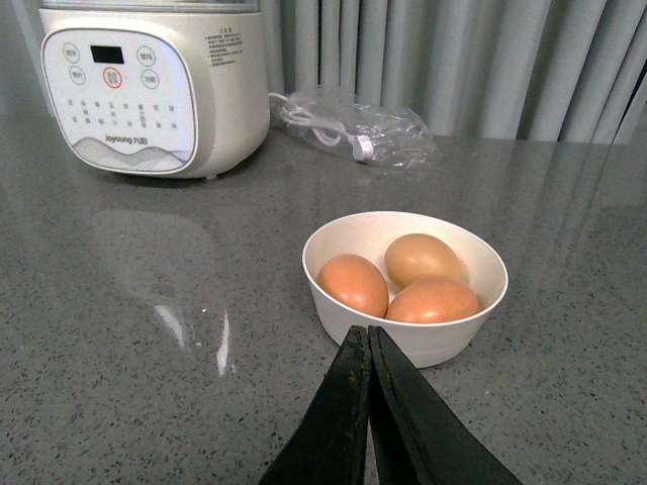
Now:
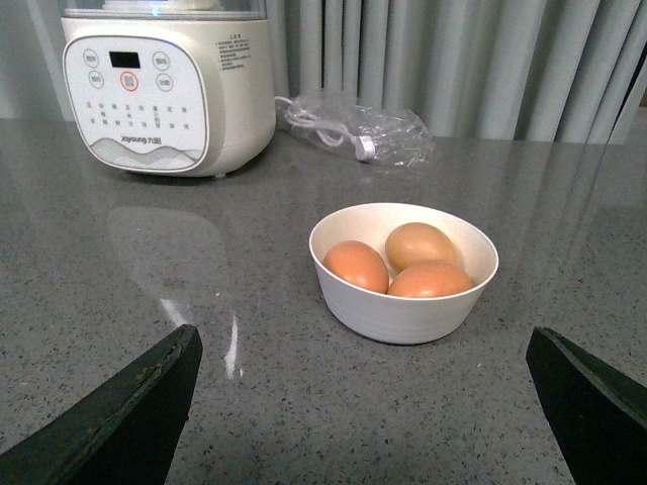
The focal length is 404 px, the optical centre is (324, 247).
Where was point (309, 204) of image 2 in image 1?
[304, 209]
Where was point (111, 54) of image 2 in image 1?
[93, 48]
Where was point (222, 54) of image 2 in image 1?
[212, 49]
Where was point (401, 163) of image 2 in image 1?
[401, 164]
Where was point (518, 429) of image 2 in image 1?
[531, 470]
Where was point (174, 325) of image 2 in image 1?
[155, 346]
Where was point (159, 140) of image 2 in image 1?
[145, 141]
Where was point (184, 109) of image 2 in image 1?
[171, 108]
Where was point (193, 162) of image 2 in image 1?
[182, 163]
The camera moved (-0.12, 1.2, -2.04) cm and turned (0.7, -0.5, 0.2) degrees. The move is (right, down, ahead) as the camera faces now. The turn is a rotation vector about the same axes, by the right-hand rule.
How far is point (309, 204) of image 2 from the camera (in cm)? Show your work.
Same point in image 1: (304, 209)
Lens distortion: small
Corrected for the turn = (304, 209) rotated by (-0.7, 0.5, -0.2) degrees = (307, 214)
Disparity in y = 214 − 204 = 10 px
Pixels from centre = 214 − 247 = -33 px
Depth = (focal length × move down − pixels from centre × move ahead) / disparity = (404 × 1.2 − (-33) × (-2.04)) / 10 = (484.8 − 67.32) / 10 = 417.48 / 10 = 41.7 cm
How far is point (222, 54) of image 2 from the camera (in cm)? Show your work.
Same point in image 1: (212, 49)
Lens distortion: small
Corrected for the turn = (212, 49) rotated by (-0.7, 0.5, -0.2) degrees = (216, 56)
Disparity in x = 216 − 222 = -6 px, too small to triangulate
Depth ≈ 39.5 cm
